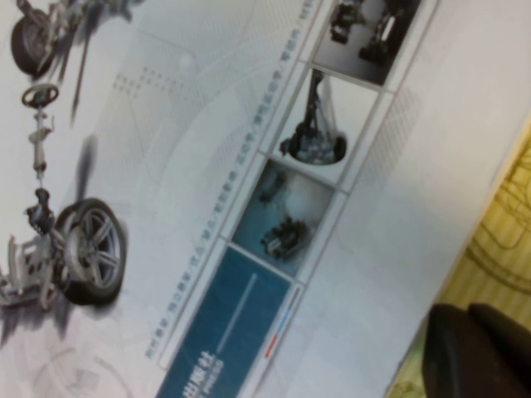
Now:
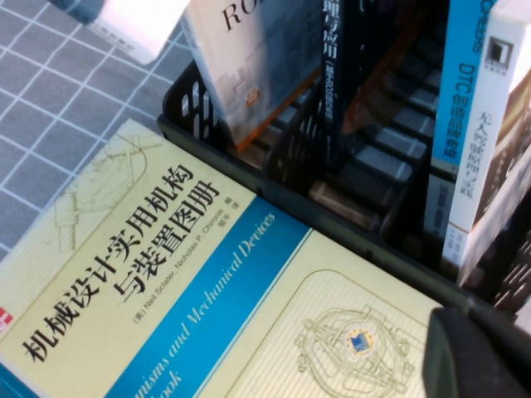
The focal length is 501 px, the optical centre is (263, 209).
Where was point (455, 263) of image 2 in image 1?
out of view
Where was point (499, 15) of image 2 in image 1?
out of view
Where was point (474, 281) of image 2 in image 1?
out of view
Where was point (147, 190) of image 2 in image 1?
out of view
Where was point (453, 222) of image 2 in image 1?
out of view
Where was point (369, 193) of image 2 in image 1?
out of view
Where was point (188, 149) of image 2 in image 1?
out of view
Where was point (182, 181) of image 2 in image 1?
out of view
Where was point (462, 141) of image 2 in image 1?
out of view
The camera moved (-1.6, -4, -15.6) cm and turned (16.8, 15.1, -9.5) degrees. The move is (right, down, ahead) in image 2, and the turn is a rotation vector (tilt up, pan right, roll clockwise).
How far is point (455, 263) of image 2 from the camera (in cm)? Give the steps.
Same point in image 1: out of view, so can't triangulate
Depth by eye ≈ 30.1 cm
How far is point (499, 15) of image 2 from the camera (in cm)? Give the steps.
Same point in image 1: out of view, so can't triangulate
Depth by eye ≈ 15.8 cm
